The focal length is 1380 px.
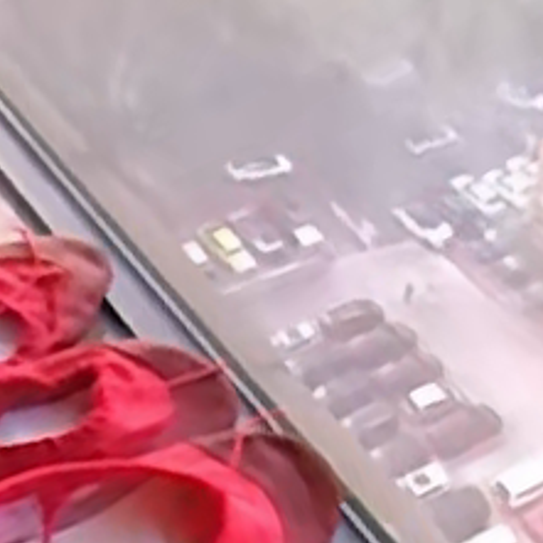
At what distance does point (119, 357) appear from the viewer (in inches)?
26.07

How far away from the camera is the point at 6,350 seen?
27.11 inches

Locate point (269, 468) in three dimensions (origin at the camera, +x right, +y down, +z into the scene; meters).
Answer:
(-0.001, 0.088, 0.634)

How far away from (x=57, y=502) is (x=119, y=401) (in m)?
0.06

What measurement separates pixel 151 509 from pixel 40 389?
0.282 ft

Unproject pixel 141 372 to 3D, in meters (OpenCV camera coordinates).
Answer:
(-0.062, 0.047, 0.660)

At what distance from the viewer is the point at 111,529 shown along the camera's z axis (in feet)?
2.04

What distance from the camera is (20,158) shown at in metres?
0.98

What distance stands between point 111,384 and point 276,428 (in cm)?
7.9

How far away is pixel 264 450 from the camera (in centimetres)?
63.7

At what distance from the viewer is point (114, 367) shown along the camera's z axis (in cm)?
65.4

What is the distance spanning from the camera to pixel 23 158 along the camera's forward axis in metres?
0.98

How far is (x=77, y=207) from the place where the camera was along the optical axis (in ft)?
3.38

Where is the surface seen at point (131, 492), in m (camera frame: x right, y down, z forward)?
(-0.062, 0.097, 0.619)

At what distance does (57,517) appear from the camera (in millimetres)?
609

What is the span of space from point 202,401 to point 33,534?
105 mm
